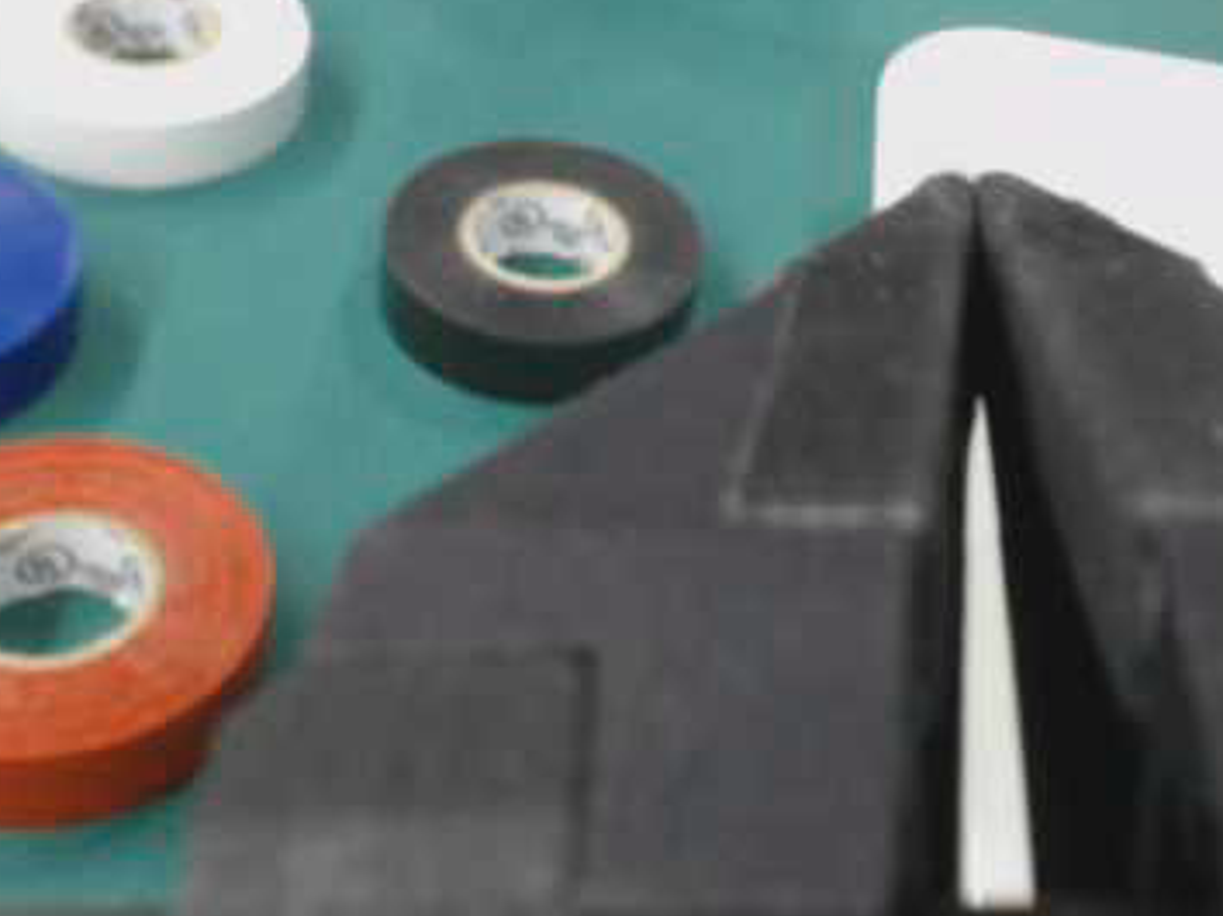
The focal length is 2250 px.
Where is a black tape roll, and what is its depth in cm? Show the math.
Location: (544, 260)
Endpoints: (385, 271), (699, 271)
Span in the image = 699 - 385 = 314 px
Actual span ~ 6.8 cm
Distance from the camera = focal length * actual span / span in the image = 2250 * 6.8 / 314 = 48.7 cm
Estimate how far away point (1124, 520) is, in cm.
9.7
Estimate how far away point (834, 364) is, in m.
0.111
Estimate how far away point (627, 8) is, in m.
0.608
